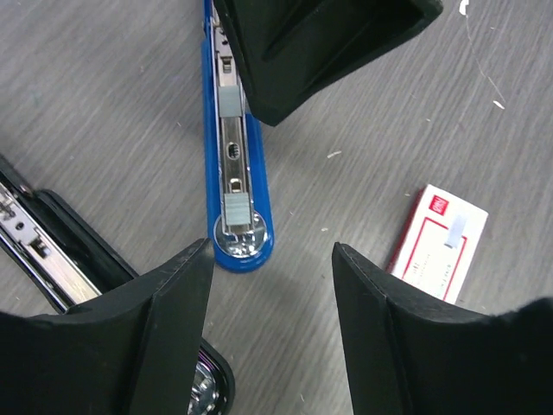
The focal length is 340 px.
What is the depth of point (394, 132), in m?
0.220
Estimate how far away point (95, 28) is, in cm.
22.7
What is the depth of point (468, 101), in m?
0.230
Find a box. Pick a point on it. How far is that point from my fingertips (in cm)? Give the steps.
Where the fingertips would meet: pixel (271, 247), depth ≈ 14.9 cm
Box: pixel (433, 257), depth ≈ 18.5 cm
Forward = object depth − fingertip depth = 18.5 − 14.9 = 3.6 cm
Right of the fingertips ≈ 8.8 cm
Down from the fingertips ≈ 1.0 cm
Total distance = √(forward² + right² + down²) = √(3.6² + 8.8² + 1.0²) = 9.6 cm
